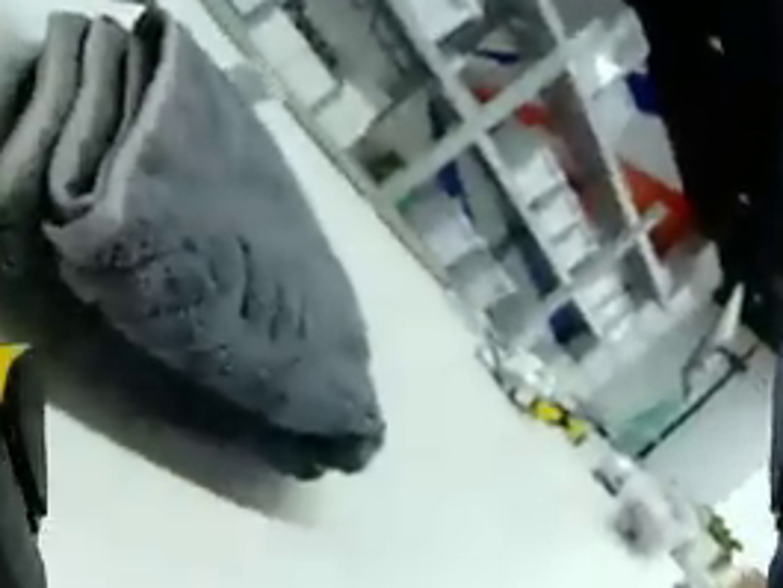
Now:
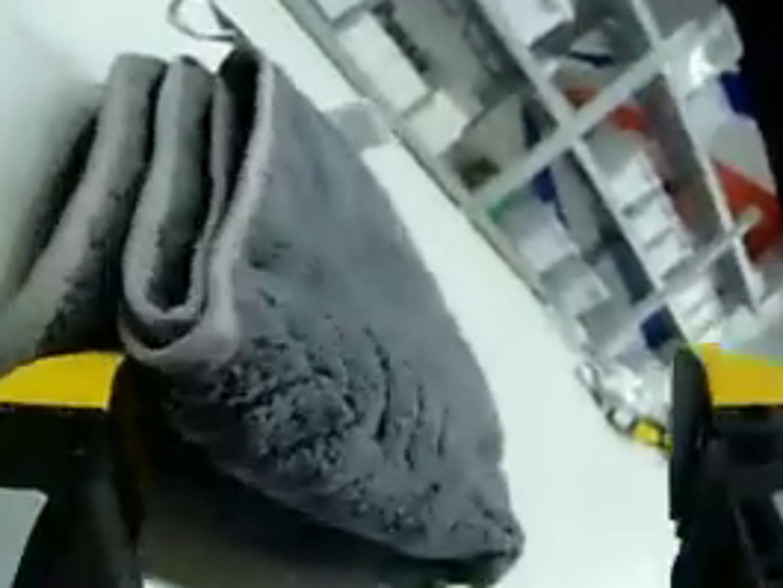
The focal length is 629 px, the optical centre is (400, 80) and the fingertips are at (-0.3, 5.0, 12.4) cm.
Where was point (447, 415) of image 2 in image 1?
[306, 303]
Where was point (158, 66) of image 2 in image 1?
[84, 21]
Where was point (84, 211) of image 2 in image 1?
[25, 134]
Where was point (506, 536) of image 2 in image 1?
[367, 420]
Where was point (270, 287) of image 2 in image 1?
[158, 187]
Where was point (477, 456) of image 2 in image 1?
[340, 350]
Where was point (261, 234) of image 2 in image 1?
[154, 150]
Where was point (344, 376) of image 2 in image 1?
[208, 253]
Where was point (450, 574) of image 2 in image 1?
[321, 454]
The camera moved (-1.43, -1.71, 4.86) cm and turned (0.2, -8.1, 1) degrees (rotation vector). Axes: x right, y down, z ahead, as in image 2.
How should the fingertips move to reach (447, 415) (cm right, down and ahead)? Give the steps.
In image 1: (306, 303)
Lens distortion: too large to triangulate
Estimated depth: about 16.0 cm
Right of the camera: about 1.3 cm
Down from the camera: about 9.5 cm
From the fingertips = (right, down, depth) - fingertips = (1.3, 9.5, 16.0) - (-0.3, 5.0, 12.4) = (1.6, 4.5, 3.6) cm
If I closed now, would that point be between the fingertips? no
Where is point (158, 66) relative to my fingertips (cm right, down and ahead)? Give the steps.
In image 1: (84, 21)
Lens distortion: too large to triangulate
Estimated depth: about 22.2 cm
Right of the camera: about -9.0 cm
Down from the camera: about -0.5 cm
From the fingertips = (right, down, depth) - fingertips = (-9.0, -0.5, 22.2) - (-0.3, 5.0, 12.4) = (-8.7, -5.5, 9.8) cm
If I closed now, would that point be between the fingertips? no
